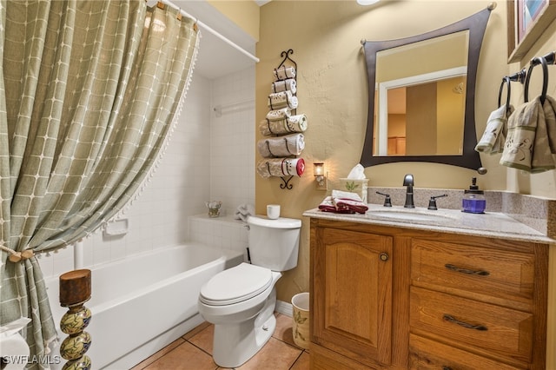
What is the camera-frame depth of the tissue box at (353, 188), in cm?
146.0
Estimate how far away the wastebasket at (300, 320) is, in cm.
150.7
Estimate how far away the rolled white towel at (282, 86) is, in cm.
181.2
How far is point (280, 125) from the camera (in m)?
1.77
